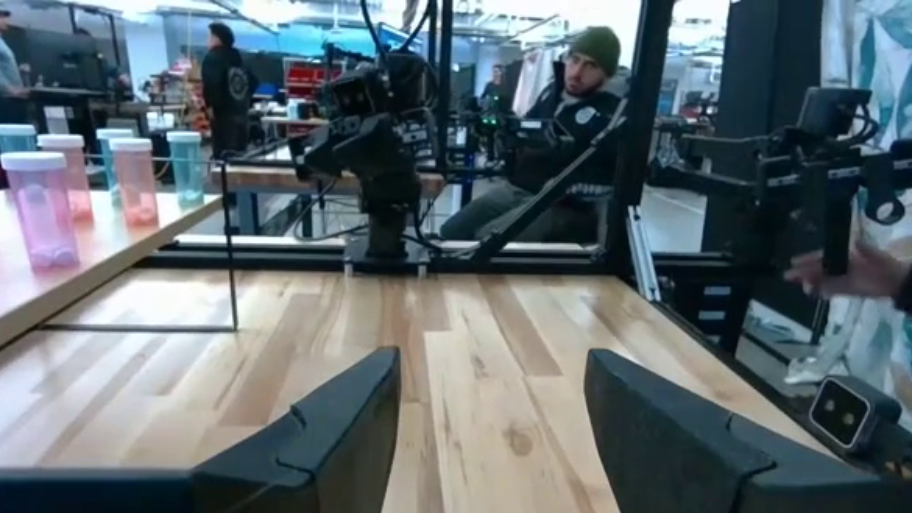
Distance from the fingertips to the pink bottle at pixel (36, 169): 28.8cm.
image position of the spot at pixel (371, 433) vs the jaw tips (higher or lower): Lower.
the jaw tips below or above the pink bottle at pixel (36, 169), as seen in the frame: Below.
